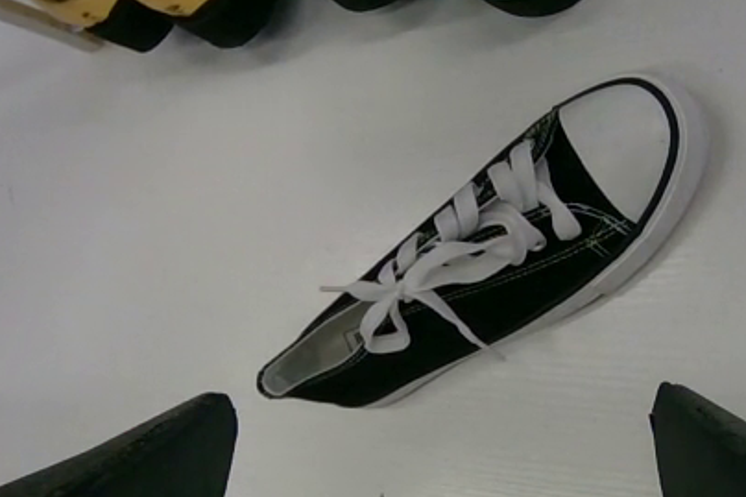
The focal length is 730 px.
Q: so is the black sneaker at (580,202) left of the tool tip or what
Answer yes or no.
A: no
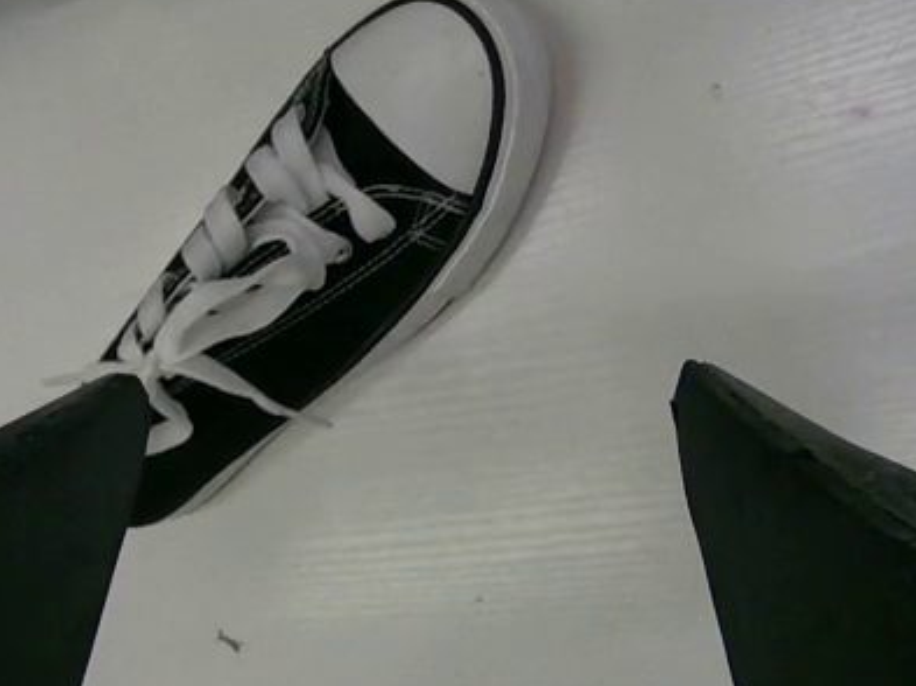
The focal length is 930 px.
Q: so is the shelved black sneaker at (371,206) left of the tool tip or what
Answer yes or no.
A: yes
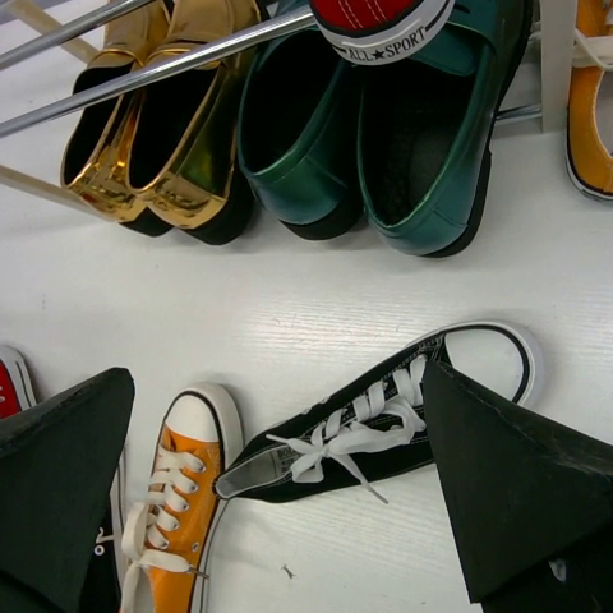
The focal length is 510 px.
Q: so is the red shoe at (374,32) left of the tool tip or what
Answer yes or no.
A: no
